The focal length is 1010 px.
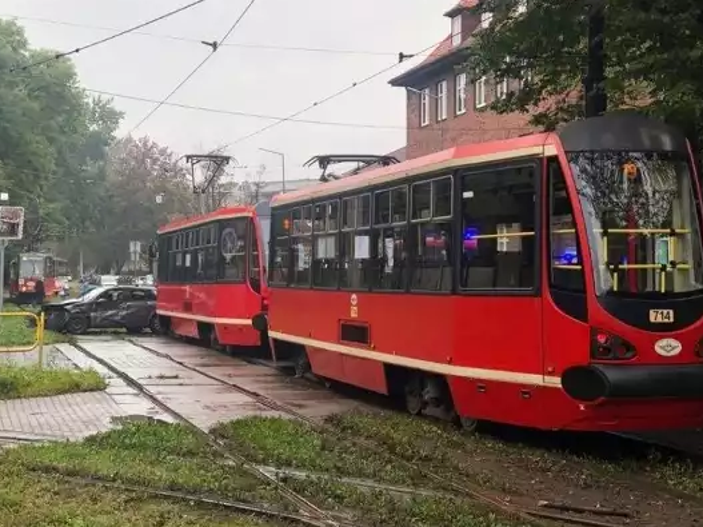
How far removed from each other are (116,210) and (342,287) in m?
68.4

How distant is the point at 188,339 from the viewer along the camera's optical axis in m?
26.6

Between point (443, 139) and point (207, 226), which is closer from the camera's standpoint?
point (207, 226)

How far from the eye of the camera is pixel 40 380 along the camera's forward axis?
14401mm

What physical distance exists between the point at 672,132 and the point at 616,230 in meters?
1.21

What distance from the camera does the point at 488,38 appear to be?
13.1 meters

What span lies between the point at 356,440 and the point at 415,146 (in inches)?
1287

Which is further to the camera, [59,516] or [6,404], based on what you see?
[6,404]

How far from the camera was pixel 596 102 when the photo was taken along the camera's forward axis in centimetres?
1218

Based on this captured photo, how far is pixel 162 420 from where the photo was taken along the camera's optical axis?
11752 millimetres

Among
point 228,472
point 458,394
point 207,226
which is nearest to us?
point 228,472

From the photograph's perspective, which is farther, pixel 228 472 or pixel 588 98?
pixel 588 98

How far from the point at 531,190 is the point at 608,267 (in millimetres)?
1084

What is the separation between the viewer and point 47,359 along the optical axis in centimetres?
1933

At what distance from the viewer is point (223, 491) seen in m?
7.92

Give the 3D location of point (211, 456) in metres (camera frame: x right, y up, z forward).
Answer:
(-1.32, -1.82, 9.49)

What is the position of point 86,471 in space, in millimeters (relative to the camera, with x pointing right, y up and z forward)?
(-2235, -1752, 8478)

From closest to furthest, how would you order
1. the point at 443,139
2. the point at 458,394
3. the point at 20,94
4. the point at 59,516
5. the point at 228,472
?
the point at 59,516
the point at 228,472
the point at 458,394
the point at 443,139
the point at 20,94

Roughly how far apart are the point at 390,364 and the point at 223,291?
391 inches

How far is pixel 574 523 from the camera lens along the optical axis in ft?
23.7

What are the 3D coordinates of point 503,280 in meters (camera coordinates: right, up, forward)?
(1.49, -0.17, 9.84)

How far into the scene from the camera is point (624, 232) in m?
9.11

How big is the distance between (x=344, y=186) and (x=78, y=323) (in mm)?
17171
